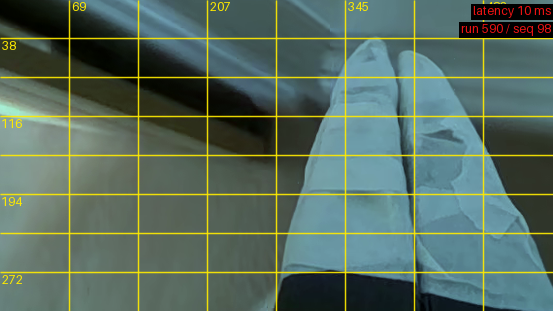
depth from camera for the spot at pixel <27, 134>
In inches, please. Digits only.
61.6
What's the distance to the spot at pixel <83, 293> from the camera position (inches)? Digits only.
51.3
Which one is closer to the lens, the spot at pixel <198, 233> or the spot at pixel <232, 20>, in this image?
spot at pixel <232, 20>
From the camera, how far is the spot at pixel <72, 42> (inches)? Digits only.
34.2
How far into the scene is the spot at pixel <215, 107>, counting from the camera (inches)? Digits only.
43.2
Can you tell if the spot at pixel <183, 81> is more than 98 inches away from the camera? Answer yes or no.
No
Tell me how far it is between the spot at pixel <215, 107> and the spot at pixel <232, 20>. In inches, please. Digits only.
11.0
